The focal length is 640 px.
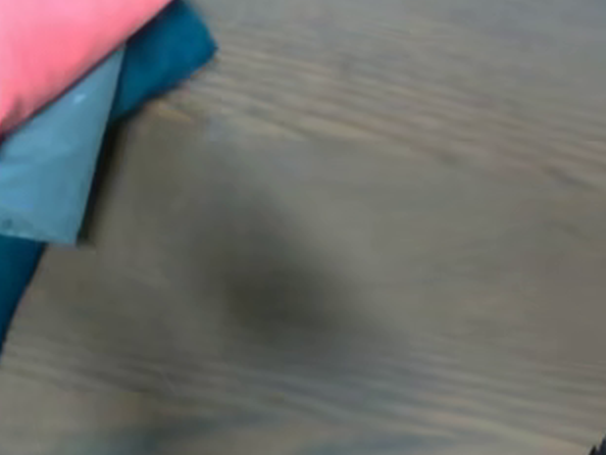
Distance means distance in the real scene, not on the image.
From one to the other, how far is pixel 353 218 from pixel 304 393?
11.4 cm

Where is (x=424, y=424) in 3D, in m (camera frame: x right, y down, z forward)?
(0.064, 0.105, 0.337)

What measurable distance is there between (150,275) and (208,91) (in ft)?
0.46

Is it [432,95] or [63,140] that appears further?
[432,95]

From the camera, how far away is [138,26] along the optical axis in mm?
338

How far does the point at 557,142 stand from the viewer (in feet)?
1.49

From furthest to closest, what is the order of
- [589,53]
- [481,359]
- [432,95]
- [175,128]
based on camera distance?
[589,53], [432,95], [175,128], [481,359]

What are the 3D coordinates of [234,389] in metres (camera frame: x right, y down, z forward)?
(-0.036, 0.084, 0.329)

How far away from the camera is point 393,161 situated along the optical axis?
1.381 feet

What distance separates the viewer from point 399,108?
0.44 metres

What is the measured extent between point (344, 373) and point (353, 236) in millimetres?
86

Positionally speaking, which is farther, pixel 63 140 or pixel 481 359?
pixel 481 359

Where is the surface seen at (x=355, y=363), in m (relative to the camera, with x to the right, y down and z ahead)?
(0.029, 0.075, 0.348)

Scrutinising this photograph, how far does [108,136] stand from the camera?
0.39 meters

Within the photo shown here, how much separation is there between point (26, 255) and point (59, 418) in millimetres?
87

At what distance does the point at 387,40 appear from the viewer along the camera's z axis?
47.6 centimetres

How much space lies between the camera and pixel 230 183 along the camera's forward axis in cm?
39.1

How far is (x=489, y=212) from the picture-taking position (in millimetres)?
413

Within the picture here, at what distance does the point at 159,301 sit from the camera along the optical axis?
0.35 m

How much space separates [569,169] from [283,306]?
23.0 centimetres

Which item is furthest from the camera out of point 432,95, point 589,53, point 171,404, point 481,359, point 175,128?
point 589,53

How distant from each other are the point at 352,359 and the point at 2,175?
199mm

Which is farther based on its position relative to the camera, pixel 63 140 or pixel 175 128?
pixel 175 128
